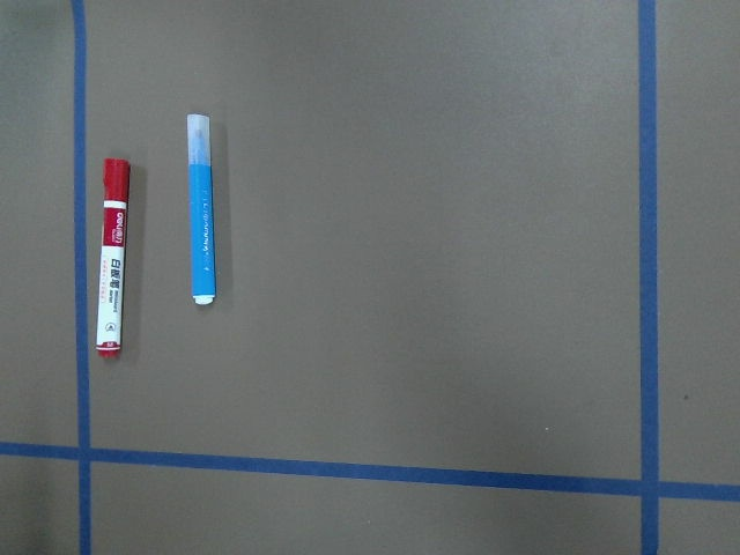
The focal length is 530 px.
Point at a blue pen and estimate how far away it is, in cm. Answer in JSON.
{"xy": [199, 124], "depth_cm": 37.7}
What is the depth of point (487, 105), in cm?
35.1
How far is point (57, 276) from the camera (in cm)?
40.7
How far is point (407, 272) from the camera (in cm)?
35.8
